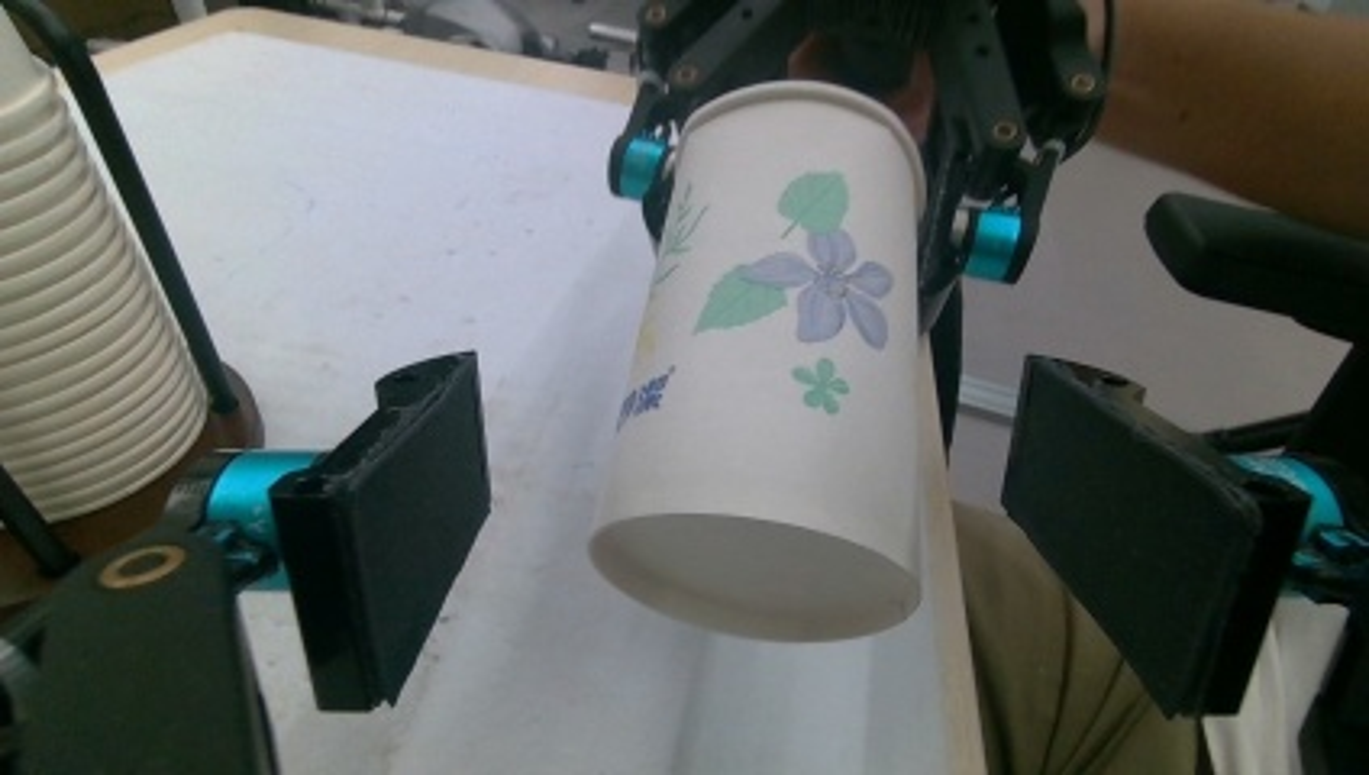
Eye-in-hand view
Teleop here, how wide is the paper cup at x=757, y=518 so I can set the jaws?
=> To fit around the paper cup at x=757, y=518, the fingers should spread 4.6 centimeters.
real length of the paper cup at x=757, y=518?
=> The physical length of the paper cup at x=757, y=518 comes to roughly 9.9 centimeters.
